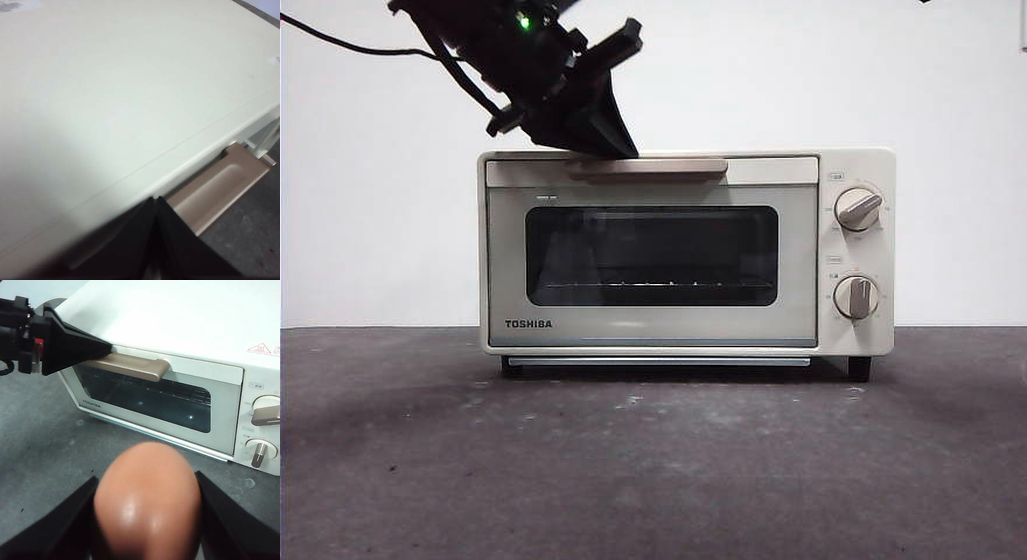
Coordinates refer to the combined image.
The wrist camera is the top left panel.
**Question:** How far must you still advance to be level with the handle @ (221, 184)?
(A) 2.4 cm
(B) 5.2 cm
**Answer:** A

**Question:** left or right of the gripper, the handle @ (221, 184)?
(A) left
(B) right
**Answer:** B

